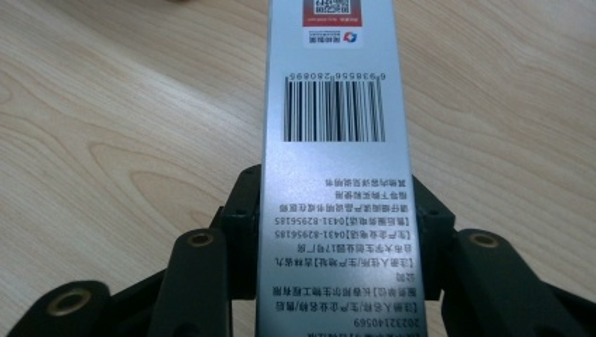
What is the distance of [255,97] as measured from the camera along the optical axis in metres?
0.174

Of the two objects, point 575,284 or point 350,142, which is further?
point 575,284

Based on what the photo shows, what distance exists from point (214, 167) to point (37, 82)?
0.112 meters

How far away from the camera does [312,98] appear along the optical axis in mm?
80

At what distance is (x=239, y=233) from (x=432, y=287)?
5.0 cm

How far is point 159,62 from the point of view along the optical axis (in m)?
0.176

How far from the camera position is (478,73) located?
0.182 meters

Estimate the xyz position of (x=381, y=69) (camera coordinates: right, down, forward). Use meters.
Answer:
(0.022, -0.026, 0.081)

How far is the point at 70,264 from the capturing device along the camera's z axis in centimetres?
15.3

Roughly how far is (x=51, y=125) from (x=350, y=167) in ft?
0.574

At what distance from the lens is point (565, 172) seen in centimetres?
17.2

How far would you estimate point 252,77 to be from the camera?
0.578 feet

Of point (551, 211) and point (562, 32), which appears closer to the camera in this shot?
point (551, 211)

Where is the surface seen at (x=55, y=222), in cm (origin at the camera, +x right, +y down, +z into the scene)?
(-12.5, 2.8, 15.7)

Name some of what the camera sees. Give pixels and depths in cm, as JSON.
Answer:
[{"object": "small silver-grey carton", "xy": [331, 141], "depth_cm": 7.7}]

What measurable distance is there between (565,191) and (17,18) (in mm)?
328

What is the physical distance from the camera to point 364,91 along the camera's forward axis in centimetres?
8.0

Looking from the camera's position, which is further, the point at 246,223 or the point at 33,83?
the point at 33,83
